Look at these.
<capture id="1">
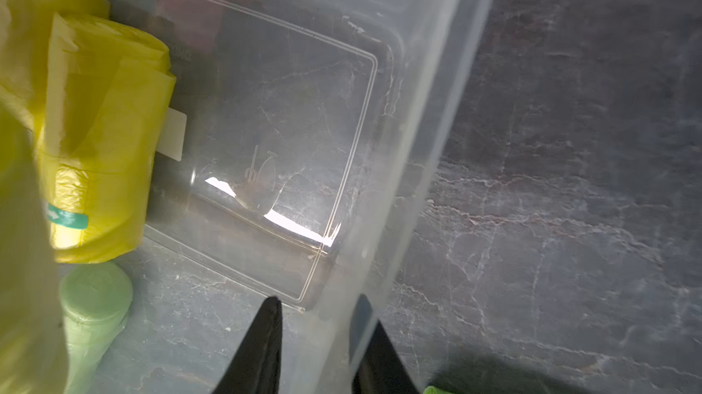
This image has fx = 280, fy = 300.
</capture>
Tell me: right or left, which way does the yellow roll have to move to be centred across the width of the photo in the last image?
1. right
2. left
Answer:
1
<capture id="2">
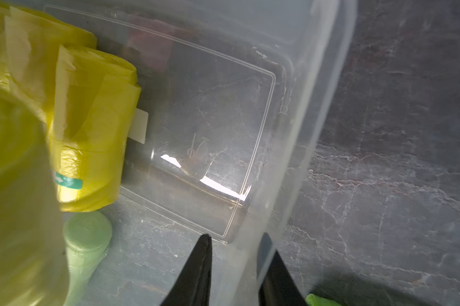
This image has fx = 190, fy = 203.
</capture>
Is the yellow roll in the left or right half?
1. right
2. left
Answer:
2
